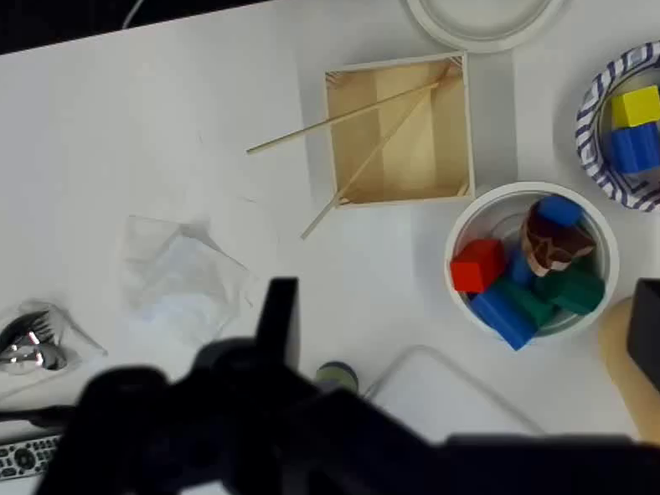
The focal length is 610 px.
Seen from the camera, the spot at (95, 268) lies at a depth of 73.5 centimeters.
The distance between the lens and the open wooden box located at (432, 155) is 60.8 centimeters.
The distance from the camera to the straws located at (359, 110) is 59.0 centimeters.
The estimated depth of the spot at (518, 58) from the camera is 57.1 centimeters.
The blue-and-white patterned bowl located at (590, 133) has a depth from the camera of 55.3 centimeters.
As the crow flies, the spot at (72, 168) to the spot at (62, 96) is 8.0 centimeters.
